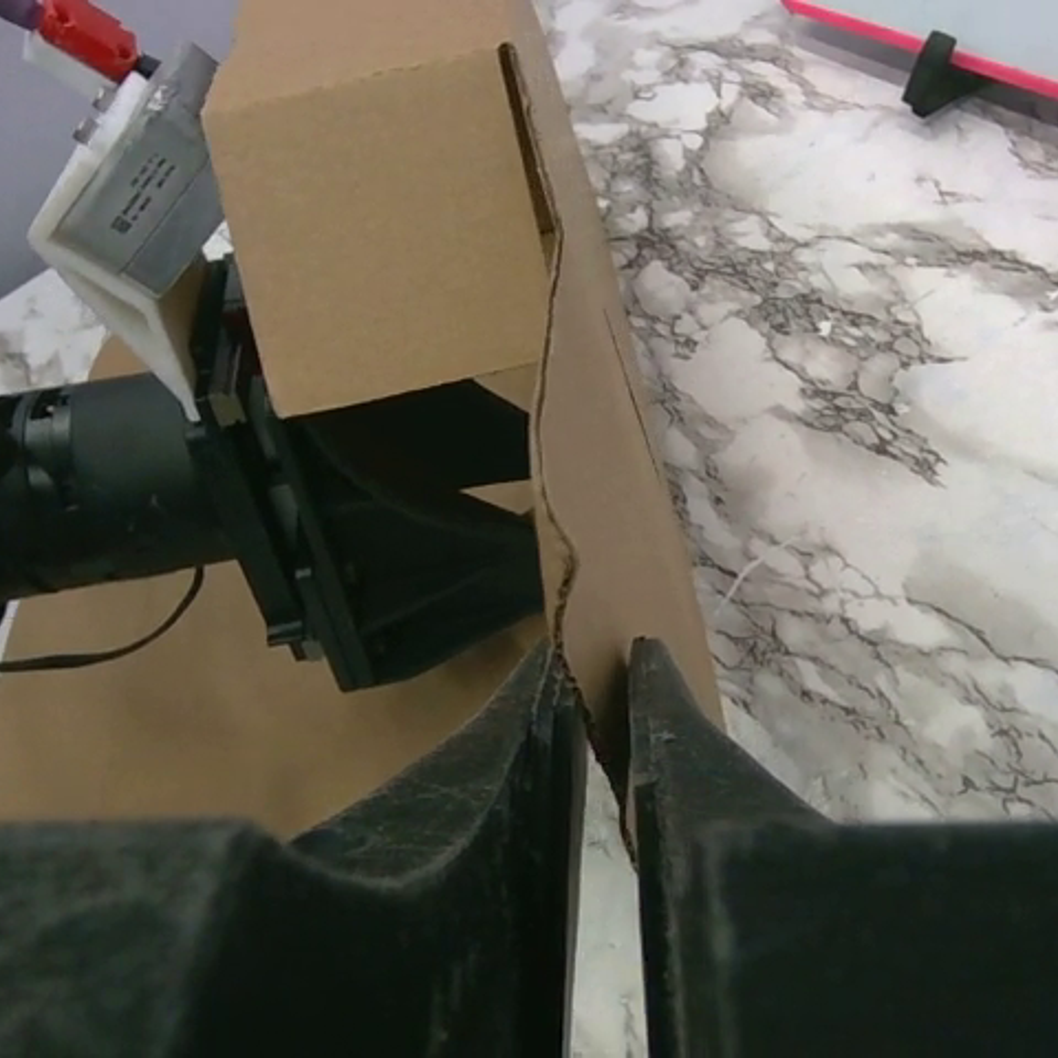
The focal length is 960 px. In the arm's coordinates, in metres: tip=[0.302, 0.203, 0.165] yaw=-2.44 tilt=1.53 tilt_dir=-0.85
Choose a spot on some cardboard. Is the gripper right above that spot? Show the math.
Cardboard: at (397, 159)
Where the gripper would land: (606, 656)
Gap right in the picture ≈ -0.028 m
Gap up in the picture ≈ 0.084 m
Picture right, in the arm's axes = (cos(yaw), sin(yaw)) = (cos(-2.44), sin(-2.44)) = (-0.764, -0.645)
Picture up, in the arm's axes = (-sin(yaw), cos(yaw)) = (0.645, -0.764)
Move = gap right · picture right + gap up · picture up = -0.028 · (-0.764, -0.645) + 0.084 · (0.645, -0.764) = (0.076, -0.046) m
Target = tip + move = (0.302, 0.203) + (0.076, -0.046) = (0.378, 0.157) m
Length of the move = √(0.076² + (-0.046)²) = 0.089 m
Lined up (within 0.02 m)? 0.089 ≥ 0.02, so no
